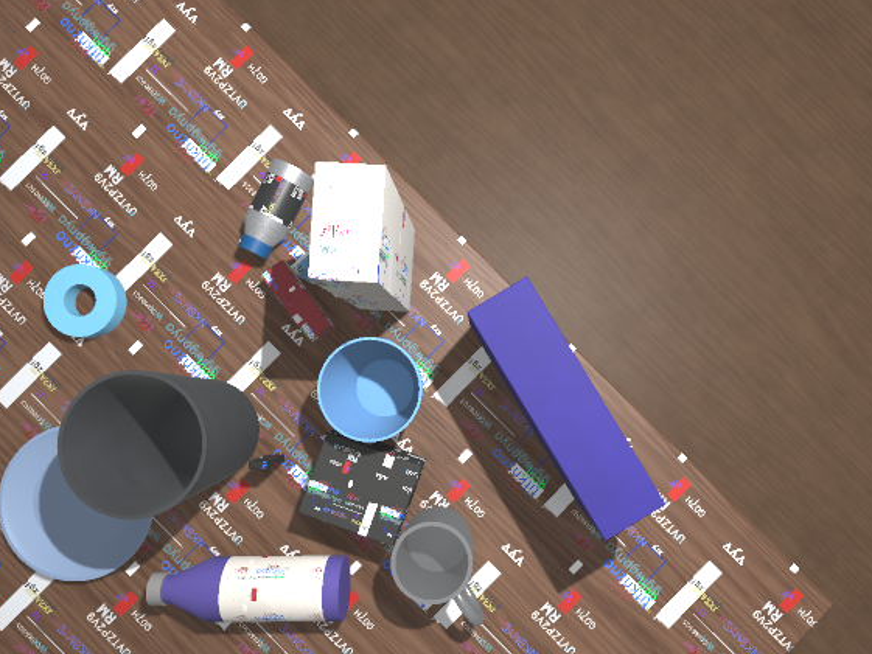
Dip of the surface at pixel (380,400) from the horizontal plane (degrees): 0°
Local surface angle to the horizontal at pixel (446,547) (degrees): 0°
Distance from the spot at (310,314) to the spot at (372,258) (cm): 20.1 centimeters
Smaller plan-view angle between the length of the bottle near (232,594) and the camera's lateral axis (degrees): 0°
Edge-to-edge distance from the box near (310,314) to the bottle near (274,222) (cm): 1.1 centimeters
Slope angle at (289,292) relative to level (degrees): 0°
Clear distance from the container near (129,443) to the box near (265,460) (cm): 1.0 centimeters
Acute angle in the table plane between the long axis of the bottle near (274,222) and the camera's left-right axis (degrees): 64°
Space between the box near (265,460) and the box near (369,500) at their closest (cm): 4.1 centimeters
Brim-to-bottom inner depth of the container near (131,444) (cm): 14.5 centimeters
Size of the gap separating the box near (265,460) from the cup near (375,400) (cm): 7.8 centimeters
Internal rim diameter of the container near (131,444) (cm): 11.1 centimeters
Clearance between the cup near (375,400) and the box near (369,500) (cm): 0.9 centimeters
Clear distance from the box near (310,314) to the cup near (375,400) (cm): 4.1 centimeters
